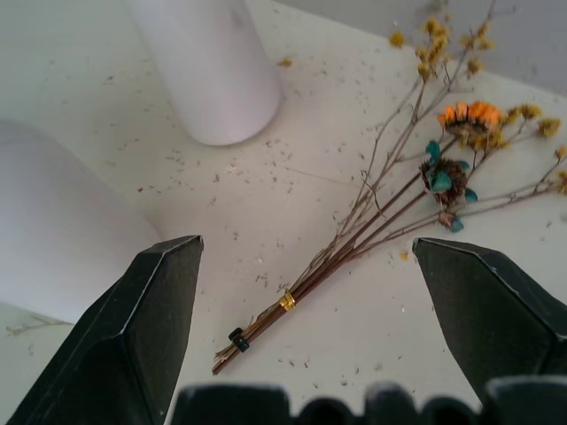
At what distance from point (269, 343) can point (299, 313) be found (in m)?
0.024

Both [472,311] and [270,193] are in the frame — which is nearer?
[472,311]

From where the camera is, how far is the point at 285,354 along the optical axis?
198mm

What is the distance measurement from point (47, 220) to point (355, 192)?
175 millimetres

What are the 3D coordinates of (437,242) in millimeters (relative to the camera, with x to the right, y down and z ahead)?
(42, 8, 93)

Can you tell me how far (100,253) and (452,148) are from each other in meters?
0.223

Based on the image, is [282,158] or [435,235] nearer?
[435,235]

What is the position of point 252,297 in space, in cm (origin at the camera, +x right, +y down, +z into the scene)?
(-1.7, 5.3, 21.6)

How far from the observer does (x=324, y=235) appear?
22.6cm

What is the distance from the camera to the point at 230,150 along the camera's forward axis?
0.274 meters

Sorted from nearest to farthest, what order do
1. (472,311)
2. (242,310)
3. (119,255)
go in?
(472,311), (119,255), (242,310)

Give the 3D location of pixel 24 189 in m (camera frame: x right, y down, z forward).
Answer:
(-0.102, -0.009, 0.139)

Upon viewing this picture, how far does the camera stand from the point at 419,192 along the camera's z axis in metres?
0.226

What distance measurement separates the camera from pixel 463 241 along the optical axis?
0.207 m

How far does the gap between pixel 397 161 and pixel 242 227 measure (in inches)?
4.53

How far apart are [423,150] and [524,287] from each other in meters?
0.190

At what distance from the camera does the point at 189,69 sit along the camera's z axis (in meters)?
0.215

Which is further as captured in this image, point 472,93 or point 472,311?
point 472,93

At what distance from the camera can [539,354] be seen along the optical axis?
0.198 ft

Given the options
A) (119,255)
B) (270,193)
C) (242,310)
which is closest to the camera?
(119,255)

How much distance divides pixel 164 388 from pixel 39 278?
0.408 ft

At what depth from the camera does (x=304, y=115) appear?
279mm

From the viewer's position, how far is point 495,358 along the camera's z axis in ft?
0.231
